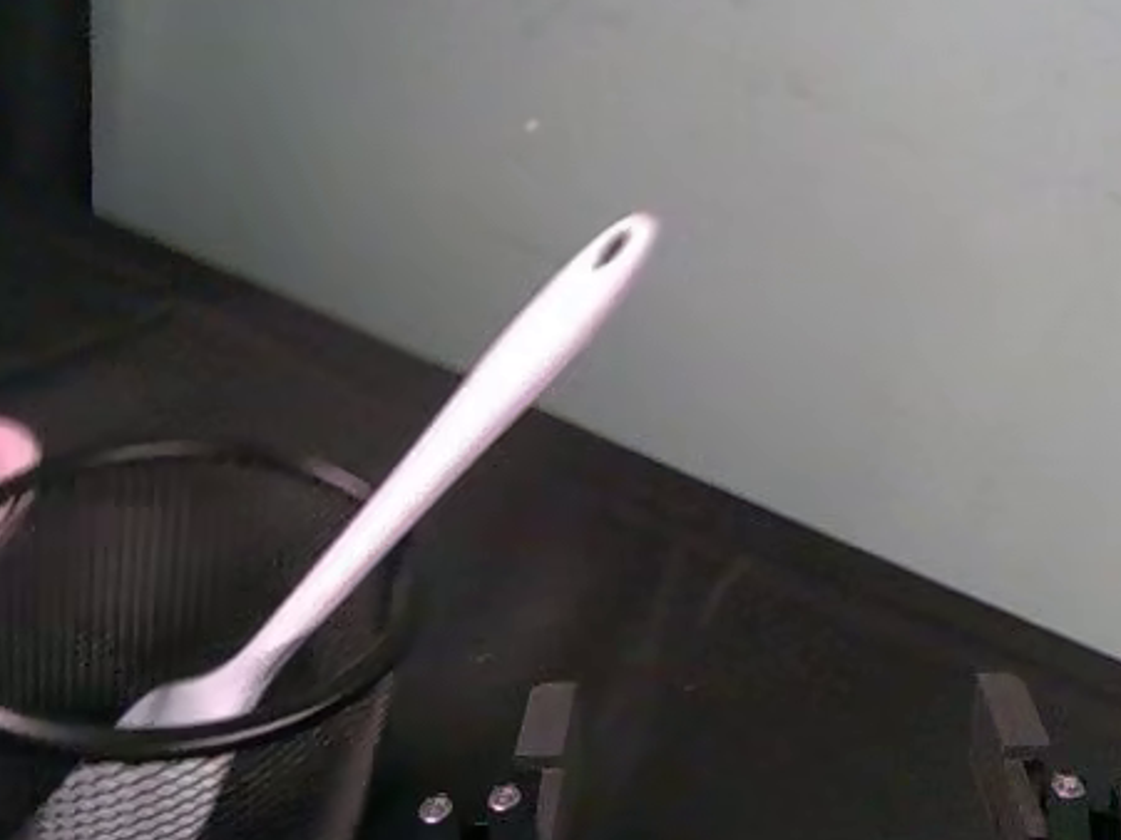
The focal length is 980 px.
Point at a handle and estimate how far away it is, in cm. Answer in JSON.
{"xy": [558, 321], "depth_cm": 21.2}
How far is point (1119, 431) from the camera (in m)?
0.702
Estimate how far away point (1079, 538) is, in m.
0.740
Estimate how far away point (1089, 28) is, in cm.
61.5
